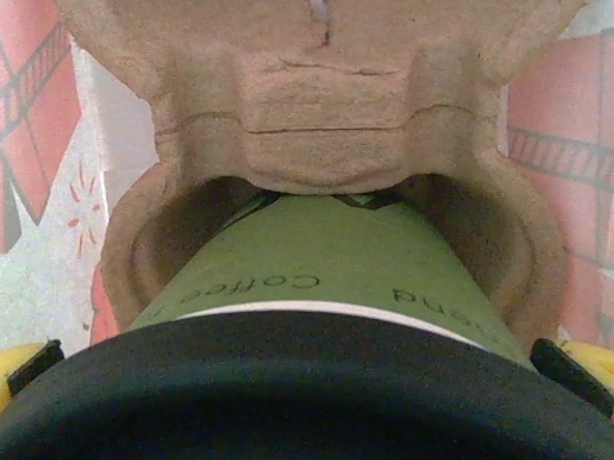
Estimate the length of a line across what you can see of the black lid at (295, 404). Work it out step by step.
Actual size ≈ 6.3 cm
Endpoints: (10, 404), (588, 404)
Size in the image = 588 − 10 = 578 px
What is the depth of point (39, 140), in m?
0.120
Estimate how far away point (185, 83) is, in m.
0.114
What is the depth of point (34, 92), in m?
0.117
